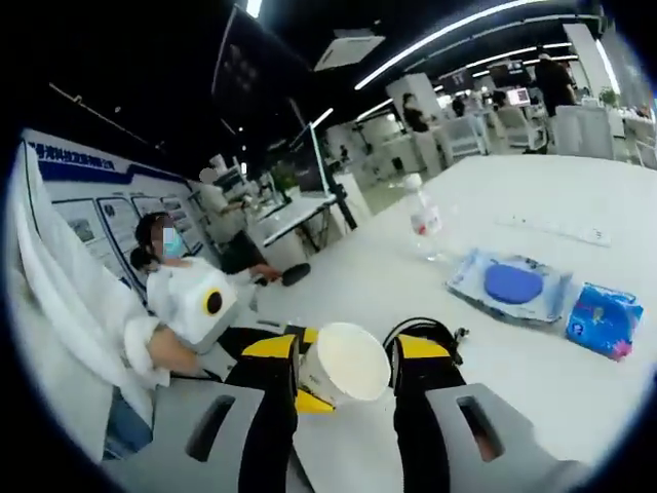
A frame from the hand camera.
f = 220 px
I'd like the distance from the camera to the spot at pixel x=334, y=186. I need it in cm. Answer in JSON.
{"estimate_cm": 80.9}
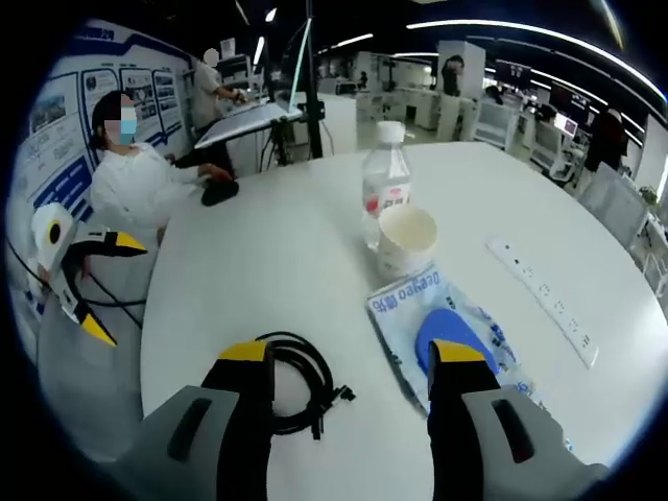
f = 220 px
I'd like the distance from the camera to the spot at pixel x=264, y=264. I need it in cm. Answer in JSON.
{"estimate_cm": 30.6}
